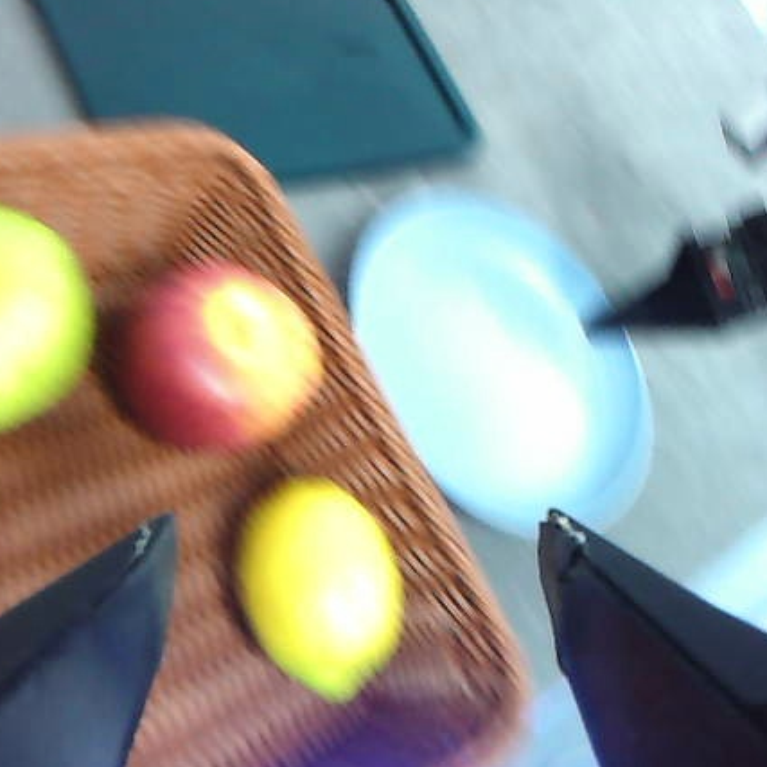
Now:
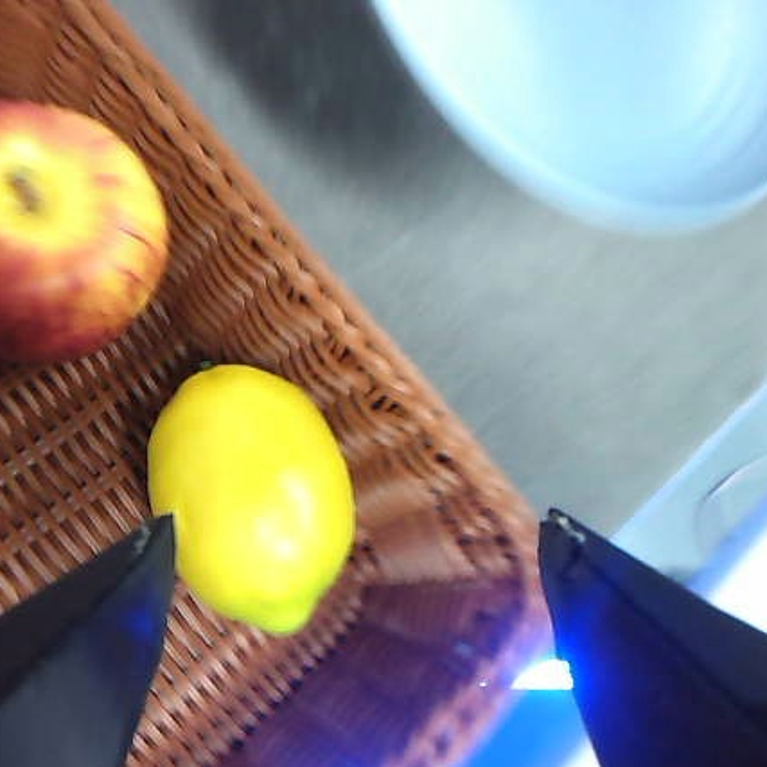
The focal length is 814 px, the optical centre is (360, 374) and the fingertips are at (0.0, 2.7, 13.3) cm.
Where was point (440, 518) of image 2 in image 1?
[452, 642]
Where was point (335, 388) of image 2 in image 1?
[393, 524]
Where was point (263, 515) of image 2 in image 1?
[334, 594]
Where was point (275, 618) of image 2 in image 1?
[330, 683]
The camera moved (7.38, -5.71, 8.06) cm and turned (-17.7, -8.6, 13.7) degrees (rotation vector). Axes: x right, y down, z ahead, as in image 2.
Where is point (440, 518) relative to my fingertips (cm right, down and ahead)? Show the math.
Match in image 1: (452, 642)
Lens distortion: small
Corrected for the turn = (452, 642) rotated by (17.7, 8.6, -13.7) degrees = (602, 344)
Shift in y = 344 - 518 = -174 px
Pixels from centre = 344 - 374 = -30 px
Depth = (focal length * move down - pixels from centre * move ahead) / shift = (814 * (-5.71) - (-30) * 8.06) / (-174) = (-4647.94 - (-241.8)) / (-174) = -4406.14 / (-174) = 25.3 cm
Right of the camera = (x - centre x) * depth / focal length = (440 - 360) * 25.3 / 814 = 2.5 cm
Down from the camera = (y - centre y) * depth / focal length = (518 - 374) * 25.3 / 814 = 4.5 cm
Offset = (right, down, depth) - fingertips = (2.5, 4.5, 25.3) - (0.0, 2.7, 13.3) = (2.5, 1.8, 12.0) cm
Would closing now pinch that exact spot? no
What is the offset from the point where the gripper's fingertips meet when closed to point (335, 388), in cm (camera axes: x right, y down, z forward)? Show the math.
Match in image 1: (393, 524)
Lens distortion: small
Corrected for the turn = (393, 524) rotated by (17.7, 8.6, -13.7) degrees = (521, 245)
Shift in x = 521 - 335 = 186 px
Pixels from centre = 521 - 360 = 161 px
Depth = (focal length * move right - pixels from centre * move ahead) / shift = (814 * 7.38 - 161 * 8.06) / 186 = (6007.32 - 1297.66) / 186 = 4709.66 / 186 = 25.3 cm
Right of the camera = (x - centre x) * depth / focal length = (335 - 360) * 25.3 / 814 = -0.8 cm
Down from the camera = (y - centre y) * depth / focal length = (388 - 374) * 25.3 / 814 = 0.4 cm
Offset = (right, down, depth) - fingertips = (-0.8, 0.4, 25.3) - (0.0, 2.7, 13.3) = (-0.8, -2.3, 12.0) cm
Would closing now pinch that exact spot? no
